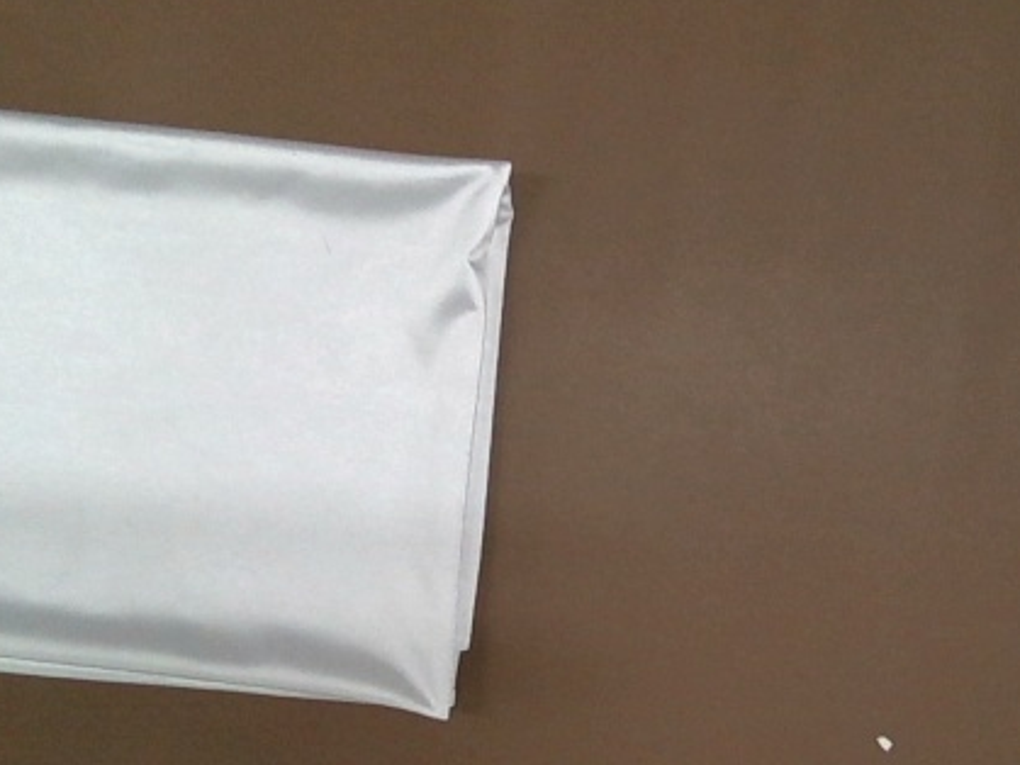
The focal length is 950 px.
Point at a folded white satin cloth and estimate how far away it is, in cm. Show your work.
Position in the image: (130, 400)
Edges: (111, 681), (165, 130)
Apparent size = √((165 - 111)² + (681 - 130)²) = 554 px
Real size ≈ 35.0 cm
Distance = focal length × real size / apparent size = 950 × 35.0 / 554 = 60.0 cm
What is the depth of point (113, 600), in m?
0.60
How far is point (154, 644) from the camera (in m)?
0.60
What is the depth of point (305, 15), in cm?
59.1
